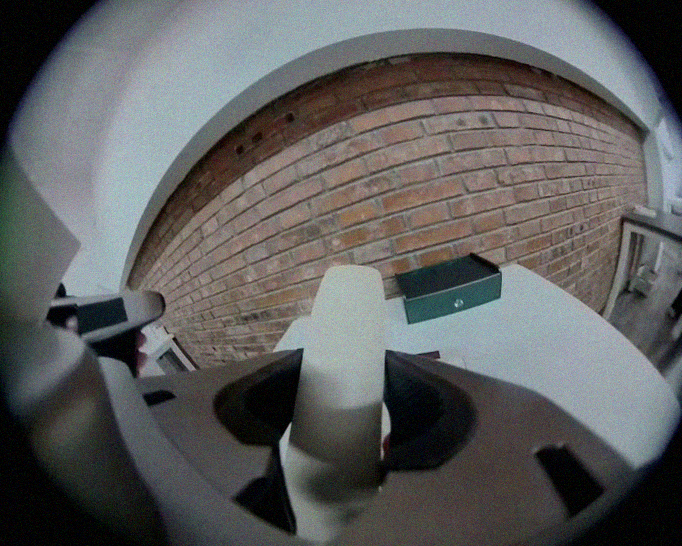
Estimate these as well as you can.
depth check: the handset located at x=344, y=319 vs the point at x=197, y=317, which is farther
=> The point at x=197, y=317 is further away.
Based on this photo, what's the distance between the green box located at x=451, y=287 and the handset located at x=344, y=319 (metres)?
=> Best guess: 0.332 m.
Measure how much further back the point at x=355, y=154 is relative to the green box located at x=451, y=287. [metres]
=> Roughly 0.052 m farther from the camera.
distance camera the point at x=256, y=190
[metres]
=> Looks like 0.449 m.
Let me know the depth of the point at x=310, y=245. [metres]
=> Roughly 0.486 m.
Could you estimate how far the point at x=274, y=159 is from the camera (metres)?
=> Roughly 0.407 m from the viewpoint.
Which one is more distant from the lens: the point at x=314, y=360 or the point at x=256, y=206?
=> The point at x=256, y=206 is deeper.
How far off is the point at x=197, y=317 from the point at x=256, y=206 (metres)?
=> About 0.817 m.
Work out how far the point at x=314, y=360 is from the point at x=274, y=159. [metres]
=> That's roughly 0.545 m.
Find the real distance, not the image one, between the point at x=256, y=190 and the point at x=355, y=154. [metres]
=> Around 0.326 m, point to point.
